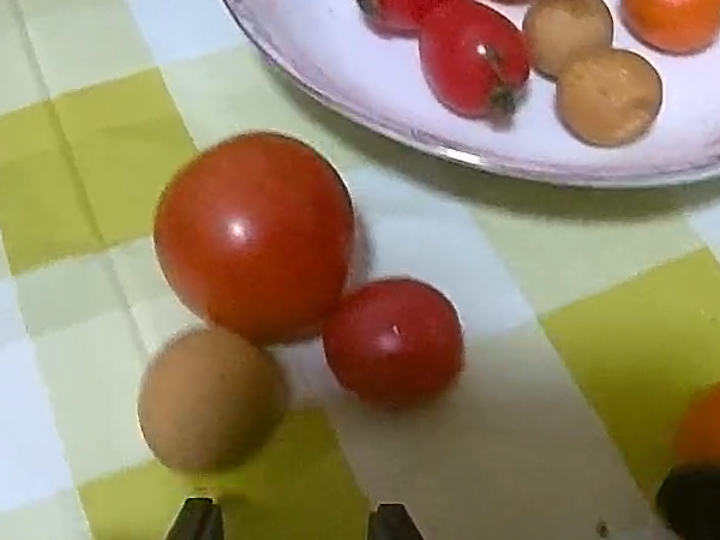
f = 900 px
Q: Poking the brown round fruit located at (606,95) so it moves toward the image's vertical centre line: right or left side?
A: right
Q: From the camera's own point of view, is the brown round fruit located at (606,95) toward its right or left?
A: right
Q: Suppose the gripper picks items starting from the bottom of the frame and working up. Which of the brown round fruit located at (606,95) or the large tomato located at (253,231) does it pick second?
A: the brown round fruit
